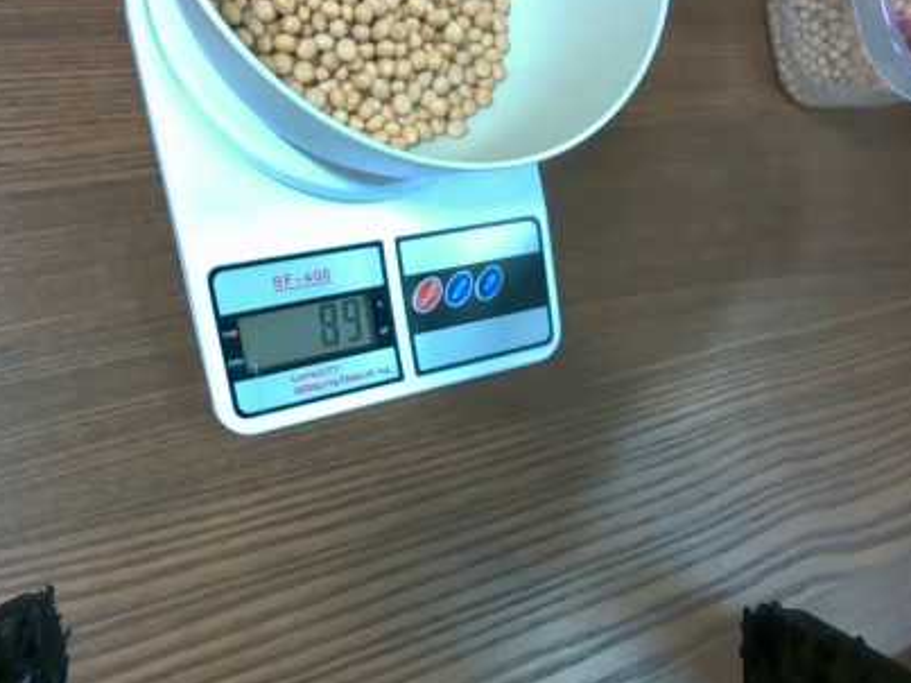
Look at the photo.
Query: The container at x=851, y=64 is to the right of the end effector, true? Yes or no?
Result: yes
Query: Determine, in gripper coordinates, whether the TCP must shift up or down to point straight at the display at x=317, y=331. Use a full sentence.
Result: In the gripper frame, pointing straight at the display at x=317, y=331 requires the gripper to move down.
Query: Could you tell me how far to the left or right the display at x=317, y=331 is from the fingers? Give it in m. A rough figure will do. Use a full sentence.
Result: The horizontal offset in the image from the tool tip to the display at x=317, y=331 is 0.04 m to the left.
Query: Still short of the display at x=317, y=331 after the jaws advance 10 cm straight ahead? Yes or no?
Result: yes
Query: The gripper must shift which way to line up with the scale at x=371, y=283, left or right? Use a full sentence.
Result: The lateral correction needed for the scale at x=371, y=283 is to the left.
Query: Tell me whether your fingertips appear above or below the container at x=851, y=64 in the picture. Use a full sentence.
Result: In the picture, the fingertips are below the container at x=851, y=64.
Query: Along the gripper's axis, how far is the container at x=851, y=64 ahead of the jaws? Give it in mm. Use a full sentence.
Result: The forward distance from the fingertips along the gripper's axis to the container at x=851, y=64 is 317 mm.
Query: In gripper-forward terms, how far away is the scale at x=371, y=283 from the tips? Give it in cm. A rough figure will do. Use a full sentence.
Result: For the fingertips to be even with the scale at x=371, y=283, the arm must advance 20 cm.
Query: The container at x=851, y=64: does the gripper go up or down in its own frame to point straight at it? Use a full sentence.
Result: In the tool frame, pointing straight at the container at x=851, y=64 requires the gripper to move up.
